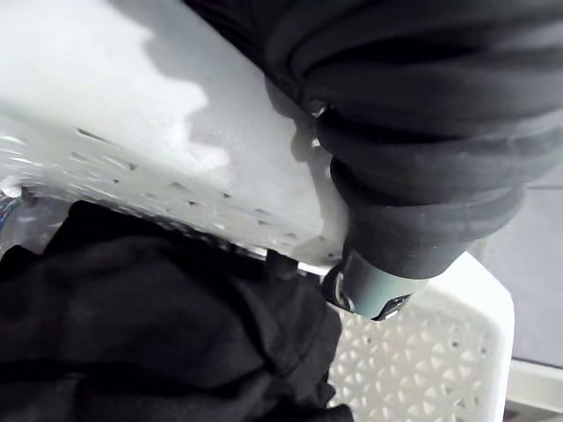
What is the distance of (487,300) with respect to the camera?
15.3cm

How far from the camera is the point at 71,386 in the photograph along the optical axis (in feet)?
0.348

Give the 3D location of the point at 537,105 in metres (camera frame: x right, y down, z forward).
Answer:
(0.042, -0.019, 0.044)

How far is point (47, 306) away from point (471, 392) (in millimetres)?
230

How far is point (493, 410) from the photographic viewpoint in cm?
14.7

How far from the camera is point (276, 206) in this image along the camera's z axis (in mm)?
81

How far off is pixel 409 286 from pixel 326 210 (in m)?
0.038

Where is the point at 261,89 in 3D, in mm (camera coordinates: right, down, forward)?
(-7, -34, 71)

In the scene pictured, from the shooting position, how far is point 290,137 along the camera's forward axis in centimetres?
7.7

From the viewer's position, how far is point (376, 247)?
0.082 meters

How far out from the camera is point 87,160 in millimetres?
79

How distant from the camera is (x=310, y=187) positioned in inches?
3.27

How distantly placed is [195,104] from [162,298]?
10.9 cm

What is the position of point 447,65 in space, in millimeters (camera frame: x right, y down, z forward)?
(26, -25, 43)

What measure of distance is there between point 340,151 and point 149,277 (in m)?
0.123

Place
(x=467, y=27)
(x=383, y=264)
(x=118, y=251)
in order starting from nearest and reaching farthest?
(x=467, y=27), (x=383, y=264), (x=118, y=251)

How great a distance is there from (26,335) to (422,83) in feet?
0.557

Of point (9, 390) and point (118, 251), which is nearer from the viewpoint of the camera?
point (9, 390)

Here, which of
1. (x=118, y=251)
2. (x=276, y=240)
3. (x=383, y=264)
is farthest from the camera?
(x=118, y=251)

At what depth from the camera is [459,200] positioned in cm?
6.3

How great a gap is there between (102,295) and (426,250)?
0.469 ft

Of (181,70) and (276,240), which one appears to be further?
(276,240)

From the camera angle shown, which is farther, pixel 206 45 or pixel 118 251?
pixel 118 251
